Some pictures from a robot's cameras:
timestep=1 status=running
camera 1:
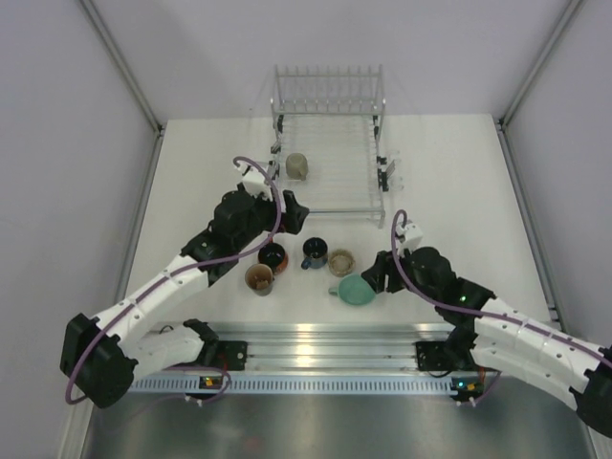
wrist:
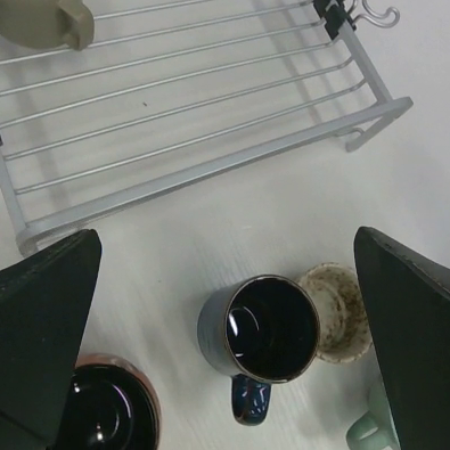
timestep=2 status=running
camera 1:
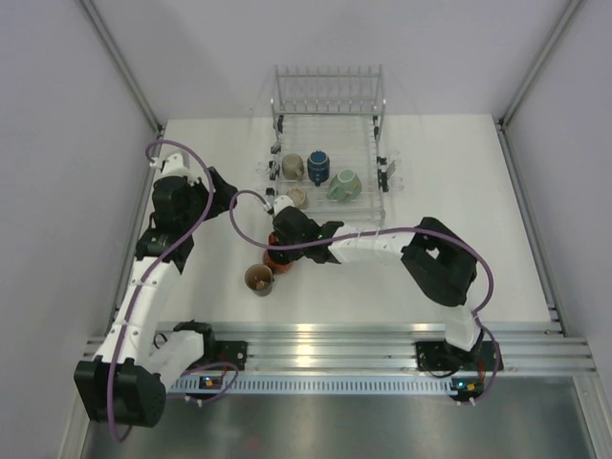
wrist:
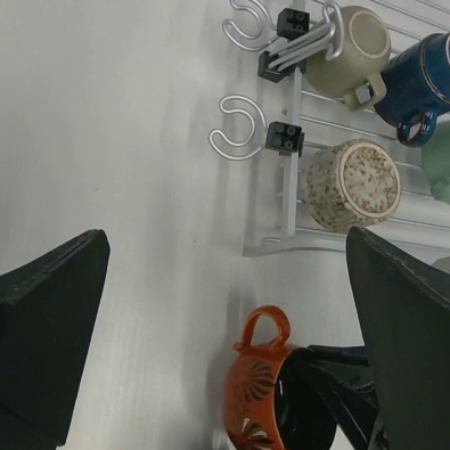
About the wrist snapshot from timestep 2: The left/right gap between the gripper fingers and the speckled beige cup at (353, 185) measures 9 centimeters to the right.
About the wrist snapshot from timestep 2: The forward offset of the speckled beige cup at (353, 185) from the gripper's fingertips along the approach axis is 13 centimeters.
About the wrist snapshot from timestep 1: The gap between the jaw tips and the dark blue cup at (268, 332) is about 18 centimeters.
